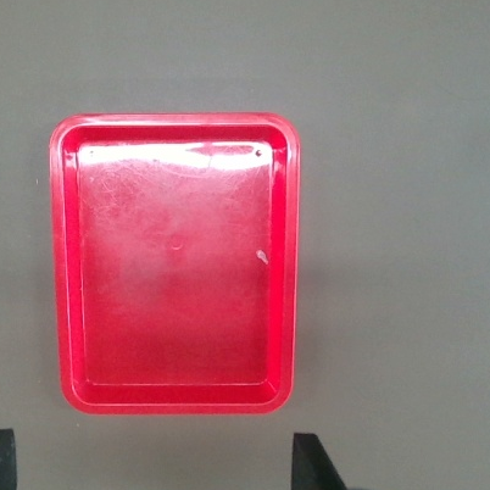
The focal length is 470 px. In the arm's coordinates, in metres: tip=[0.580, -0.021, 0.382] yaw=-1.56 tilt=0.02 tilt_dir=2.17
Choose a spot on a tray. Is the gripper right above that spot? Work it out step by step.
Tray: at (176, 263)
Where the gripper would land: (182, 280)
Offset right in the picture ~ -0.007 m
Offset up in the picture ~ 0.019 m
Picture right, in the arm's axes = (cos(yaw), sin(yaw)) = (cos(-1.56), sin(-1.56)) = (0.011, -1.000)
Picture up, in the arm's axes = (-sin(yaw), cos(yaw)) = (1.000, 0.011)
Move = offset right * picture right + offset up * picture up = -0.007 * (0.011, -1.000) + 0.019 * (1.000, 0.011) = (0.019, 0.007) m
New position = tip + move = (0.580, -0.021) + (0.019, 0.007) = (0.599, -0.014) m
Length of the move = sqrt(0.019**2 + 0.007**2) = 0.02025 m
Lined up (within 0.02 m)? 0.02025 >= 0.02, so no
